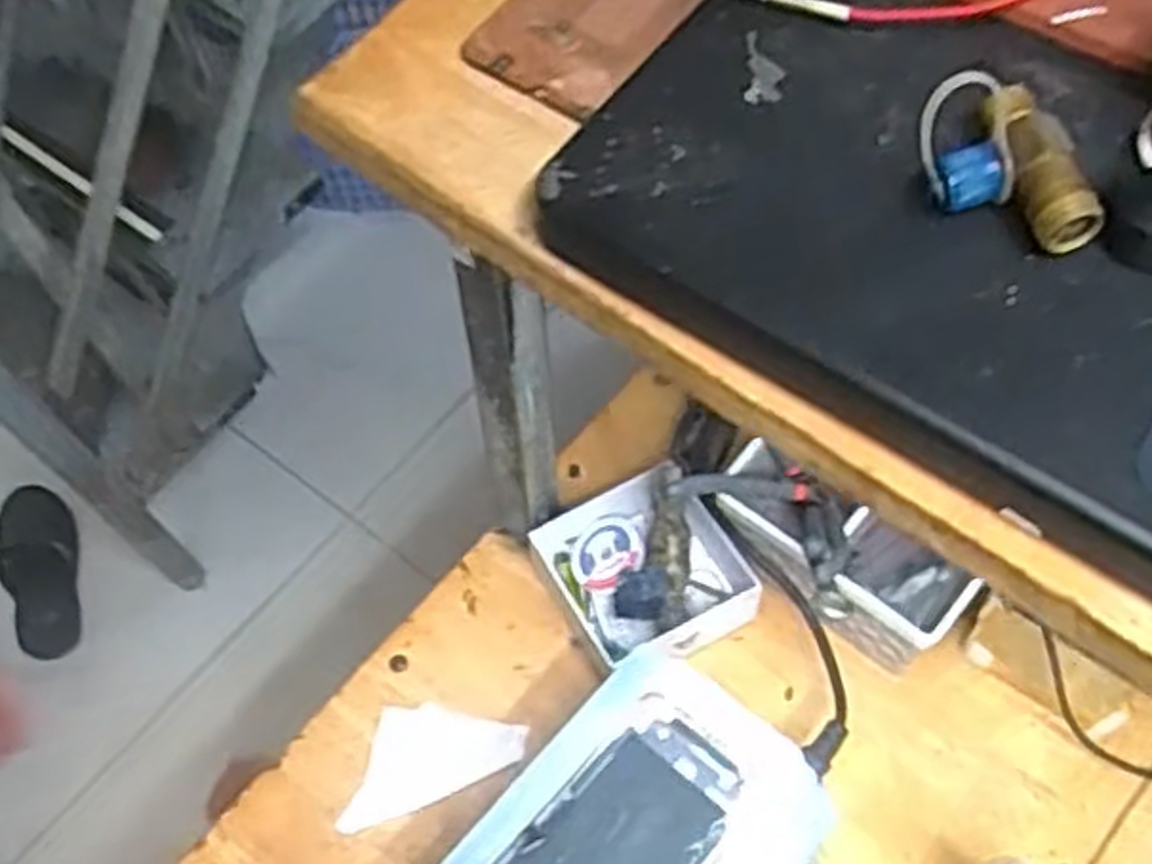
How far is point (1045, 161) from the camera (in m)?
0.304
